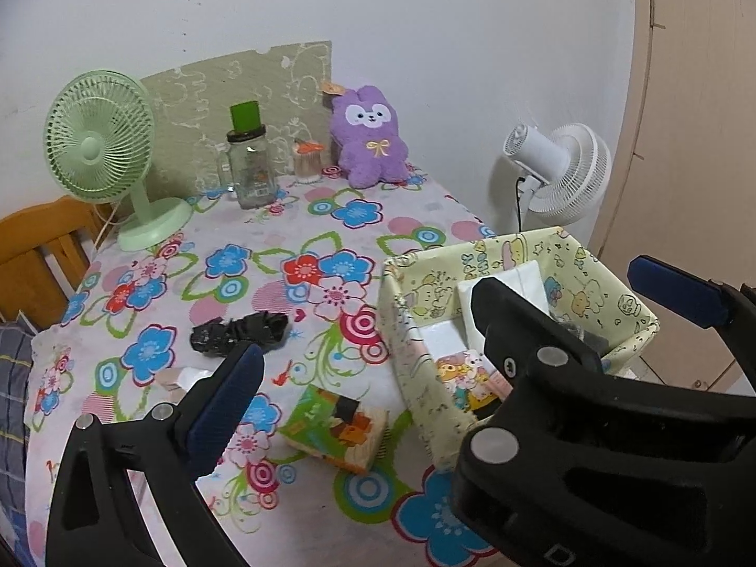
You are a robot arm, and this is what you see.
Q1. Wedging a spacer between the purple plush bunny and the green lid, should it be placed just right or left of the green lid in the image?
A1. right

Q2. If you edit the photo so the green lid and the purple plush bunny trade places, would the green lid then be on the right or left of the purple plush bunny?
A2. right

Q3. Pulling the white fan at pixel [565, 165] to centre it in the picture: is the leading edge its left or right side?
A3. left

